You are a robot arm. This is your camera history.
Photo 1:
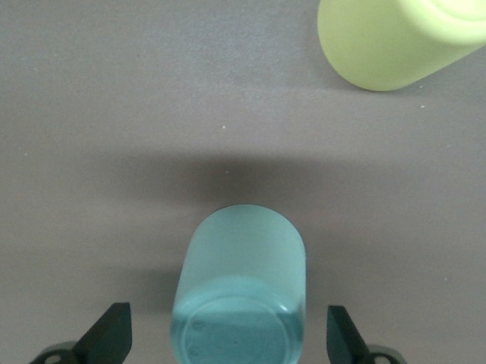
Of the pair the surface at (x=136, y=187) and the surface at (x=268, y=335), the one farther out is the surface at (x=136, y=187).
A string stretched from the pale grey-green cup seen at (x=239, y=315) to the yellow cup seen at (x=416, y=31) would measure 121 mm.
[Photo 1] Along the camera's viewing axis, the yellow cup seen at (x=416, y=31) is 115 mm out.
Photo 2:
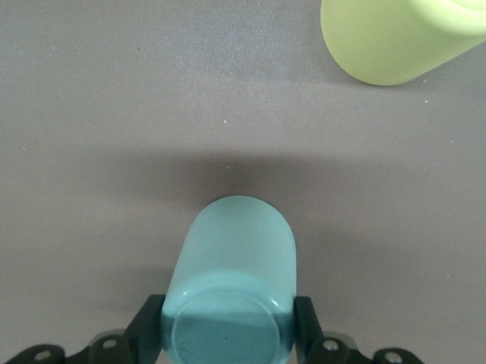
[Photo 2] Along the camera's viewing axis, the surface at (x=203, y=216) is 195 mm out.
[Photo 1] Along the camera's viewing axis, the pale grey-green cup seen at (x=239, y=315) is 125 mm out.
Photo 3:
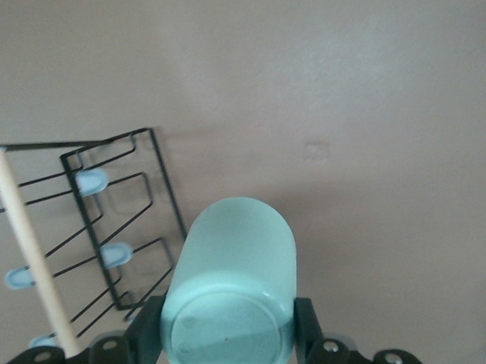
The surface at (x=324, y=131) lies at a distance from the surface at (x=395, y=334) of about 276 mm.
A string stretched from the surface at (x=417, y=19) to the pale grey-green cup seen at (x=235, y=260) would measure 364 mm.
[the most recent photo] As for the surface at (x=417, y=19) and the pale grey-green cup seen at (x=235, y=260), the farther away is the surface at (x=417, y=19).
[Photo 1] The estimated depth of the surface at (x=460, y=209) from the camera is 200 mm.
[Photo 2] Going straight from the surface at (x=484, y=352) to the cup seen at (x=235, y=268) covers 205 mm.
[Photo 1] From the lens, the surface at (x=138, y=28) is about 191 mm away.
